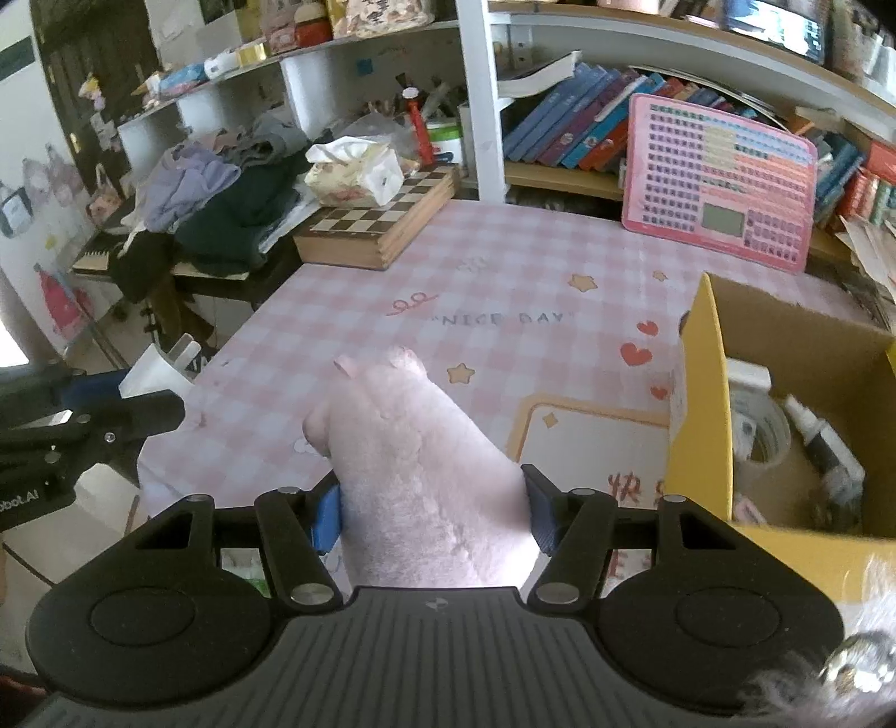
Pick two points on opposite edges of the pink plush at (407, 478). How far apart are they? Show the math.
Real size ≈ 4.8 cm
Opposite edges: (341, 499), (499, 450)
Size in the image = √((499 − 341)² + (499 − 450)²) = 165 px
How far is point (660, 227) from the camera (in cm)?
52.2
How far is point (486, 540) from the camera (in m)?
0.104
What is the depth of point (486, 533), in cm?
10.5
